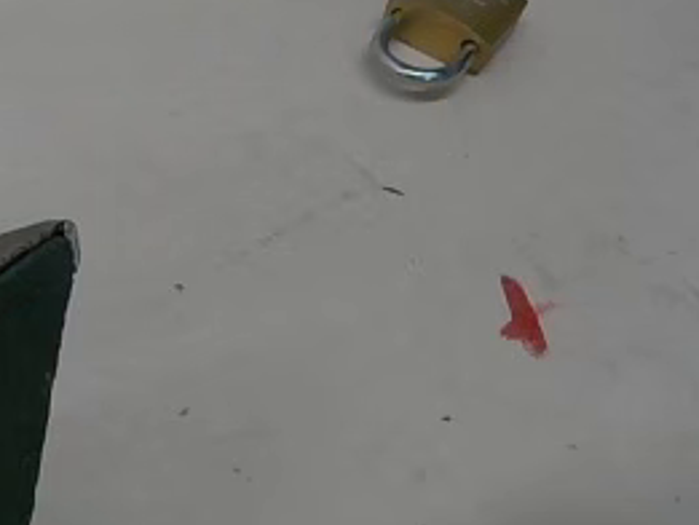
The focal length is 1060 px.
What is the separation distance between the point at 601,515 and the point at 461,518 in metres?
0.020

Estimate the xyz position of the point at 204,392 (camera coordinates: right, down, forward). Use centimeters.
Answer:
(-2.1, 1.9, 15.7)

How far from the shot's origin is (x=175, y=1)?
0.705 feet

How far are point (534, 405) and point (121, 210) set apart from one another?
0.074 m

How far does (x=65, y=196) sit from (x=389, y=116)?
0.063 meters

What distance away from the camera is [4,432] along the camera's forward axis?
83 millimetres

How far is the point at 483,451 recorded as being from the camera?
159mm

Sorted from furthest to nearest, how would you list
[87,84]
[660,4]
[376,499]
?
[660,4] → [87,84] → [376,499]

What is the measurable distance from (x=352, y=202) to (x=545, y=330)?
0.040 meters

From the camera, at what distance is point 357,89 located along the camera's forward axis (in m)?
0.204

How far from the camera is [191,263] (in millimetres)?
172

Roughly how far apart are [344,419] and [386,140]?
0.061 meters

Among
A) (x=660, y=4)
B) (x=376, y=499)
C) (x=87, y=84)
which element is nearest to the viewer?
(x=376, y=499)

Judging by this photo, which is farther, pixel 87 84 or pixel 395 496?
pixel 87 84

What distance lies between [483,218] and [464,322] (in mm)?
26

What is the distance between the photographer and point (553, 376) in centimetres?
16.9

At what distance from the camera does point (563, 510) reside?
0.503 ft

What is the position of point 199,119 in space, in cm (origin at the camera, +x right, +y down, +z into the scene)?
(-2.7, -2.6, 19.3)

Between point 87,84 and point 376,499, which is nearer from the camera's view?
point 376,499

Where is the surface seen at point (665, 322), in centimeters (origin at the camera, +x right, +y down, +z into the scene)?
(5.4, 1.0, 18.1)

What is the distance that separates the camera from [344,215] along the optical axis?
0.185m

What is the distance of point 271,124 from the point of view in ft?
0.640
